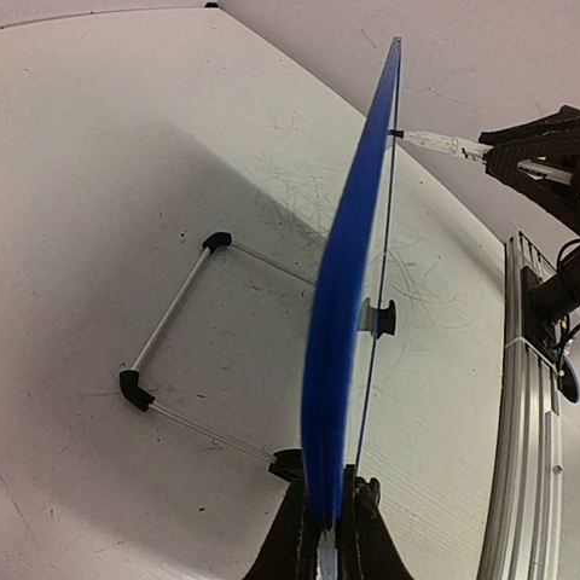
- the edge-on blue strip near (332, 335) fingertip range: 6.2 centimetres
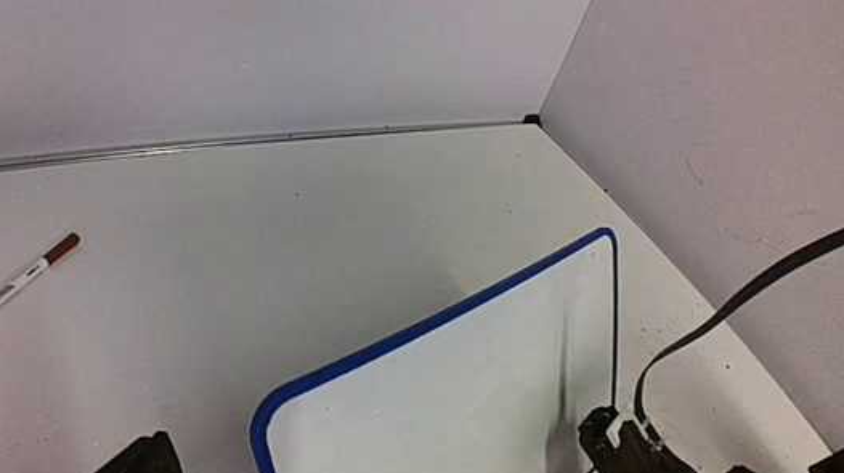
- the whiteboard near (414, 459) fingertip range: 18.3 centimetres
